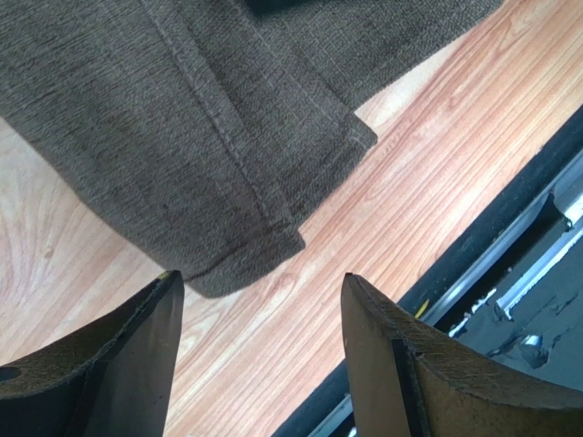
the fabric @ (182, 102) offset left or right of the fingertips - 0.027 m left
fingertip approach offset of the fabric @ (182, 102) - 0.054 m
